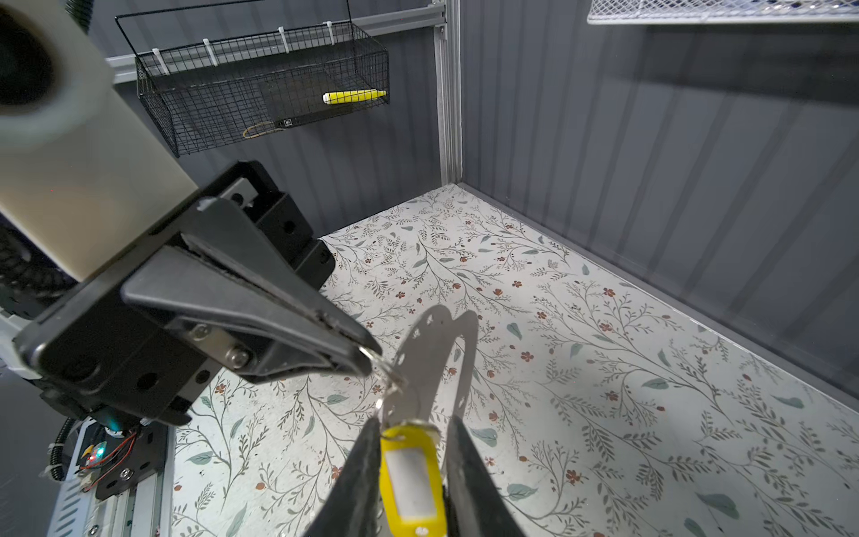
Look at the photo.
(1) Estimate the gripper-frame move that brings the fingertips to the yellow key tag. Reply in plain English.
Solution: The hand-frame displacement from the fingertips to the yellow key tag is 0.0 cm left, 0.1 cm down and 1.2 cm back.
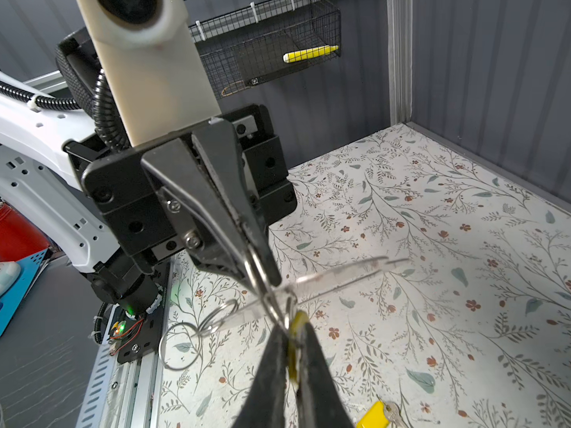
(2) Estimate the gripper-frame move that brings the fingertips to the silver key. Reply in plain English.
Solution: The hand-frame displacement from the fingertips to the silver key is 11.8 cm right, 27.2 cm down and 10.1 cm forward.
